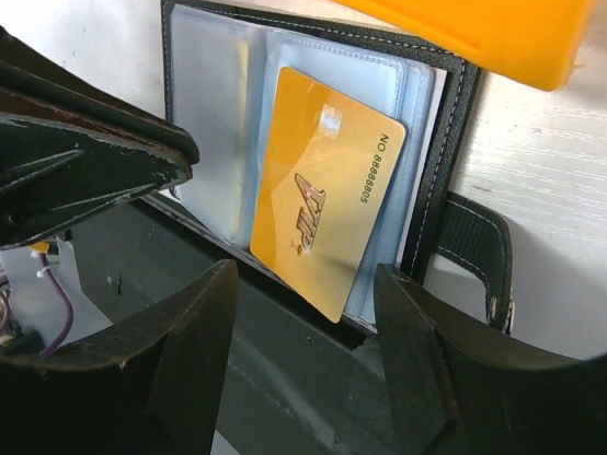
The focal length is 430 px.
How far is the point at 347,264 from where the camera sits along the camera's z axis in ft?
0.507

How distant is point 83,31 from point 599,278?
0.310m

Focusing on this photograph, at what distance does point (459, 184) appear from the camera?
0.127 metres

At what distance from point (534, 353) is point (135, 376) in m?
0.063

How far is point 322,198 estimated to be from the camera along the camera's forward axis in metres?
0.154

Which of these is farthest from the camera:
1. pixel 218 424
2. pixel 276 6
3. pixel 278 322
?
pixel 218 424

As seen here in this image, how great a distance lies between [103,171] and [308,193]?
0.075m

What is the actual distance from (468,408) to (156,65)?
0.224 m

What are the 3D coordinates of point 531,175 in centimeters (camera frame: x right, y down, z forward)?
(6.1, -1.4, 11.2)

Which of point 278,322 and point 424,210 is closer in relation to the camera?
point 424,210

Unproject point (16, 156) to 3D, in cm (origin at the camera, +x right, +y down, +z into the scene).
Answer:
(-10.2, -2.5, 15.3)

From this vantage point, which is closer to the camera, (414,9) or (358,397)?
(414,9)

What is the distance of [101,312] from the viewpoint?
0.409 m

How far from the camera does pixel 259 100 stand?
0.169 m

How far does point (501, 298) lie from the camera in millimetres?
120

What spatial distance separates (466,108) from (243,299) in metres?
0.158

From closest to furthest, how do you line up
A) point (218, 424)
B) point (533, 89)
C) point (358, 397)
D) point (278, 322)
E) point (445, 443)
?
point (445, 443) < point (533, 89) < point (358, 397) < point (278, 322) < point (218, 424)

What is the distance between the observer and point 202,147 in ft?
0.670

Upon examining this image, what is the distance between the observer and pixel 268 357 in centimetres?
23.0

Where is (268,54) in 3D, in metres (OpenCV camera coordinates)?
(-0.013, -0.065, 0.159)

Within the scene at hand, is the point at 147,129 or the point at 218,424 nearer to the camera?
the point at 147,129

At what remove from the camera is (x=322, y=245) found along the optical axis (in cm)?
16.1

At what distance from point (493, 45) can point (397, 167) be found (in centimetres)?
5.7
